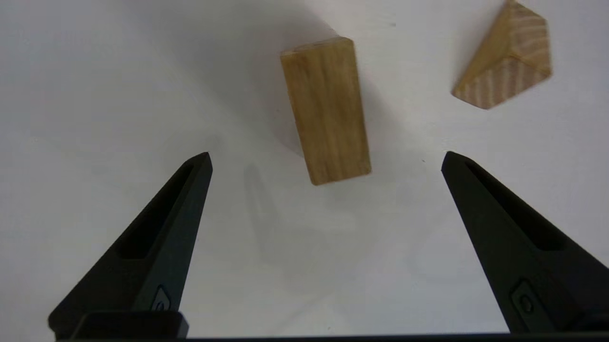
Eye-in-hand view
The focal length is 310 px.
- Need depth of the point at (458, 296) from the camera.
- 24.5cm
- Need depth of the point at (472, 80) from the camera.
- 15.3cm
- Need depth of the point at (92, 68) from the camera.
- 14.1cm
